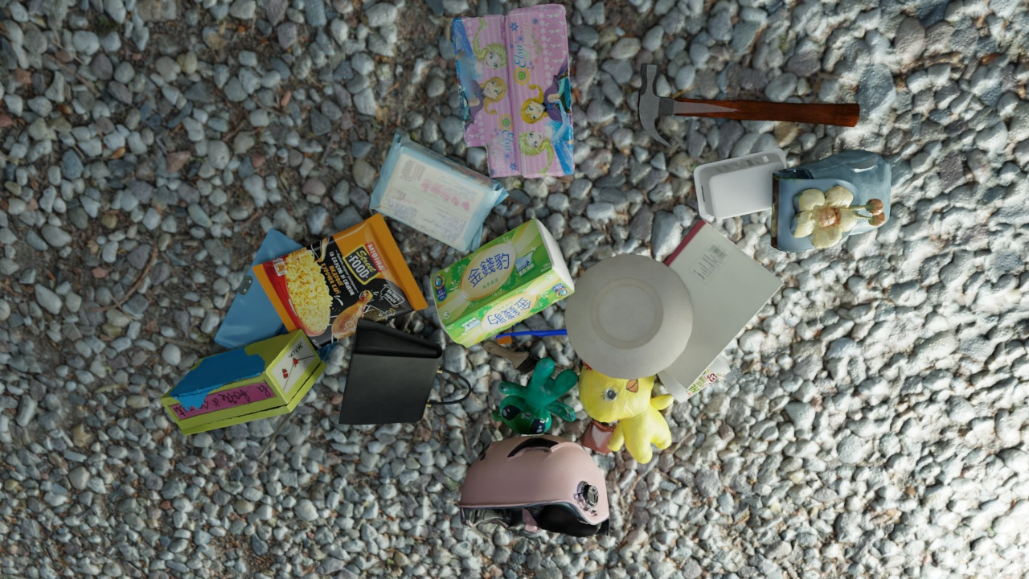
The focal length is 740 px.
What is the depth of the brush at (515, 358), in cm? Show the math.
Opposite edges: (483, 341), (533, 369)
Physical size parallel to the image plane ≈ 9.0 cm
Size in pixels = √((533 - 483)² + (369 - 341)²) = 57 px
Distance = focal length · physical size / size in pixels = 740 · 9.0 / 57 = 116.8 cm
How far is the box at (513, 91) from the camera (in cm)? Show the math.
Opposite edges: (513, 9), (512, 176)
Physical size parallel to the image plane ≈ 23.3 cm
Size in pixels = √((513 - 512)² + (176 - 9)²) = 167 px
Distance = focal length · physical size / size in pixels = 740 · 23.3 / 167 = 103.2 cm
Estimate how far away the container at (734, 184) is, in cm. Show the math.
Opposite edges: (694, 184), (787, 166)
Physical size parallel to the image plane ≈ 13.4 cm
Size in pixels = √((787 - 694)² + (184 - 166)²) = 95 px
Distance = focal length · physical size / size in pixels = 740 · 13.4 / 95 = 104.4 cm
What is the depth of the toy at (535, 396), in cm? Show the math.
Opposite edges: (491, 413), (575, 413)
Physical size parallel to the image plane ≈ 13.3 cm
Size in pixels = 575 - 491 = 84 px
Distance = focal length · physical size / size in pixels = 740 · 13.3 / 84 = 117.2 cm
